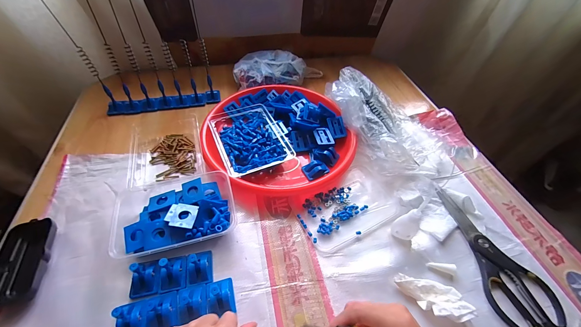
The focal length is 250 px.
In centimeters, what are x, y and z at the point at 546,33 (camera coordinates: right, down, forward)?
(86.1, -43.7, 82.9)

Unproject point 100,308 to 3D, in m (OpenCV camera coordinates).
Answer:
(-0.240, 0.183, 0.312)

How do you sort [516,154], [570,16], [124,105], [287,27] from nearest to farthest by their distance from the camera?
[124,105], [287,27], [570,16], [516,154]

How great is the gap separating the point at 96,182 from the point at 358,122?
1.595 ft

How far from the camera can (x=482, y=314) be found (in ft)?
1.07

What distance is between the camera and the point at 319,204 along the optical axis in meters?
0.42

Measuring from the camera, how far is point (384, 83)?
0.70 metres

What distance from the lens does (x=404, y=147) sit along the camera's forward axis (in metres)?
0.45

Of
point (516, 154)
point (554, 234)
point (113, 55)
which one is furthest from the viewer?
point (516, 154)

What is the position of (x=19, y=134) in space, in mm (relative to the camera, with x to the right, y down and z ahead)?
(-716, -78, 649)

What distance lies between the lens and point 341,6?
2.234 feet

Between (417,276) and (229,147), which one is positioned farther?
(229,147)

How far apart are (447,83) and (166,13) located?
3.179 feet

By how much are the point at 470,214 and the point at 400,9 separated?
26.62 inches

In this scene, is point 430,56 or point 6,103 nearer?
point 6,103

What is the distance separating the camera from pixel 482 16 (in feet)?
2.50

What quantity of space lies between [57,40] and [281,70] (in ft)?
1.64

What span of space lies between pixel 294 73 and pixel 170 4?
34.5 centimetres

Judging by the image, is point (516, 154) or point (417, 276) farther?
point (516, 154)

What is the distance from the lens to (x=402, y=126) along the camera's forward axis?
0.49 metres

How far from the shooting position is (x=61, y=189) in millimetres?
421

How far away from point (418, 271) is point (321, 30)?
671mm

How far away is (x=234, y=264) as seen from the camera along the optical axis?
355 mm
